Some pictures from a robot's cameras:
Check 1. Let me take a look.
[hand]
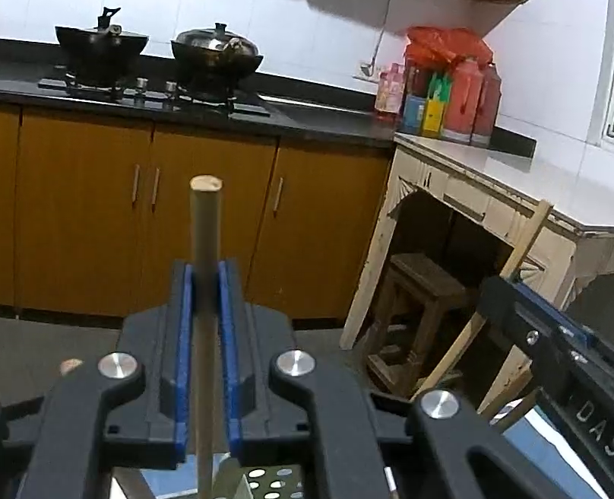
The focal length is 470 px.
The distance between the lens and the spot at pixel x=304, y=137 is 140 centimetres.
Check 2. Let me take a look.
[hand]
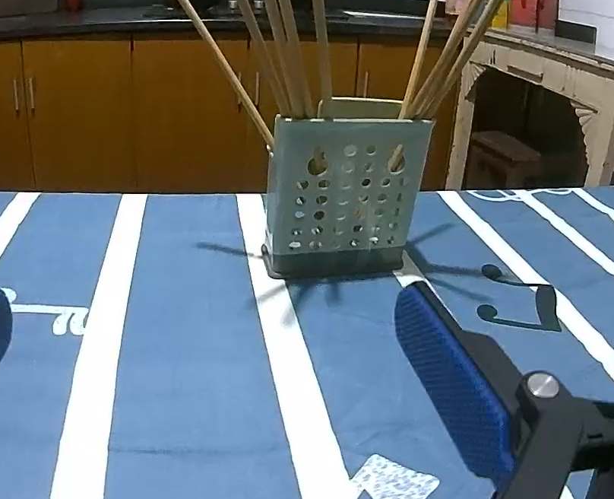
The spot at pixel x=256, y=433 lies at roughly 26 centimetres from the camera.
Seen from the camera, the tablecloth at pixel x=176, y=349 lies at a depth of 32 centimetres.
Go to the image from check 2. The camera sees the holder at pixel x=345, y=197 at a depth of 38 centimetres.
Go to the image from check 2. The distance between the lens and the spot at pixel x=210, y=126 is 149 centimetres.
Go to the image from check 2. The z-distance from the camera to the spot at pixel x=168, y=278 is 39 centimetres.
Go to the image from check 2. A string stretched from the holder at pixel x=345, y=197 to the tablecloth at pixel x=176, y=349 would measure 18 centimetres.
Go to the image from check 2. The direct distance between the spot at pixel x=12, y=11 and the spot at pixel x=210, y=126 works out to 107 centimetres.
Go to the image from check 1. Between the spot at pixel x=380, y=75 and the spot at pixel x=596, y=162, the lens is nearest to the spot at pixel x=596, y=162.
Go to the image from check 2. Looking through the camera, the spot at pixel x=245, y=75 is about 143 centimetres away.
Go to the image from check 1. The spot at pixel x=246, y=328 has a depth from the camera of 10 centimetres.
